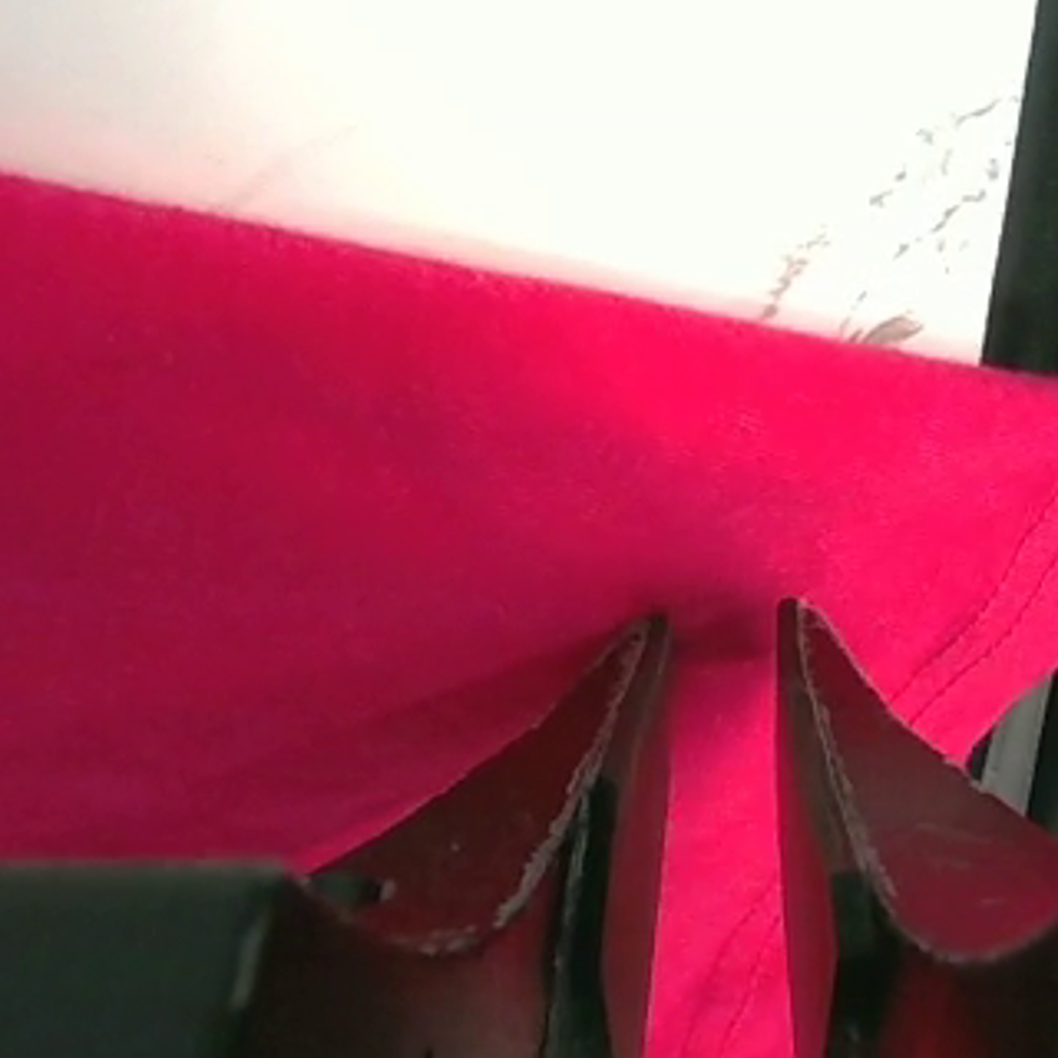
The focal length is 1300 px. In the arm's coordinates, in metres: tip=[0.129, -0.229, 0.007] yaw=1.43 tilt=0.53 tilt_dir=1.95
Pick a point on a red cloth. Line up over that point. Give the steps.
Red cloth: pixel (94, 527)
Spot straight below the gripper: (709, 639)
Gap right in the image: about -0.057 m
Gap up in the image: about 0.036 m
Image right, in the arm's axes = (cos(yaw), sin(yaw)) = (cos(1.43), sin(1.43)) = (0.140, 0.990)
Image up, in the arm's axes = (-sin(yaw), cos(yaw)) = (-0.990, 0.140)
Move = gap right * image right + gap up * image up = -0.057 * (0.140, 0.990) + 0.036 * (-0.990, 0.140) = (-0.044, -0.051) m
New position = tip + move = (0.129, -0.229) + (-0.044, -0.051) = (0.085, -0.280) m
Length of the move = sqrt((-0.044)^2 + (-0.051)^2) = 0.067 m
Lined up before the move (within 0.02 m)? 0.067 >= 0.02, so no
